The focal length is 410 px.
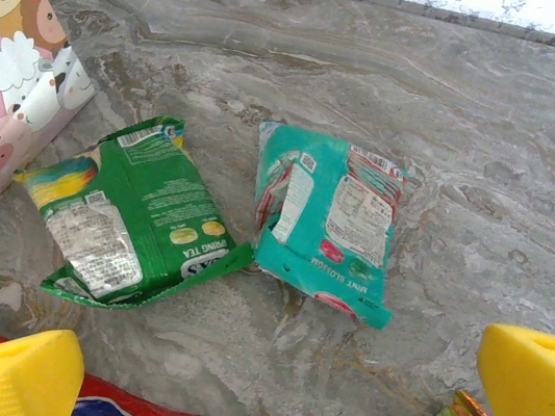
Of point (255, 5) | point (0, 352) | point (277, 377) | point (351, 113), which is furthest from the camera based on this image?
point (255, 5)

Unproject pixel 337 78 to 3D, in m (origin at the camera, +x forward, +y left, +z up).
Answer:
(0.395, -0.059, 0.127)

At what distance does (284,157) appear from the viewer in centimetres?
28.1

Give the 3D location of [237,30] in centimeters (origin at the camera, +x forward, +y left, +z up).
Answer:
(42.3, 4.2, 18.8)

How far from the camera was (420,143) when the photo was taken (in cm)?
36.1

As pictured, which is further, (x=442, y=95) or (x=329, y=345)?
(x=442, y=95)

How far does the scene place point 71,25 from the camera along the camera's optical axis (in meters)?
0.418

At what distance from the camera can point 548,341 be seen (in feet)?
0.269

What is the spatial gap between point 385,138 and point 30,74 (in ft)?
0.946

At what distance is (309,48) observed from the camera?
1.359ft

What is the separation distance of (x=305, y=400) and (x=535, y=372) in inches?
8.25

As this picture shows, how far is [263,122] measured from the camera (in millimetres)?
339

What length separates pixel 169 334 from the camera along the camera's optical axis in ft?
0.911

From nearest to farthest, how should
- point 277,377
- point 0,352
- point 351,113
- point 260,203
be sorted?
1. point 0,352
2. point 277,377
3. point 260,203
4. point 351,113

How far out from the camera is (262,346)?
0.906ft

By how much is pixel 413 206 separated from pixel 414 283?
0.065 m

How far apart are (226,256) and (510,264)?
0.215m

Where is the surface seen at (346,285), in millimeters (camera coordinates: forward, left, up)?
(243, -41, -46)

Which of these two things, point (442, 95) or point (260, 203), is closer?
point (260, 203)

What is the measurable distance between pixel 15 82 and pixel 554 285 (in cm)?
41.8

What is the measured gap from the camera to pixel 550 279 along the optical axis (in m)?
0.305

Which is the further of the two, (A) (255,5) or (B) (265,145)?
(A) (255,5)

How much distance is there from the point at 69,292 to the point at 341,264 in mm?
162
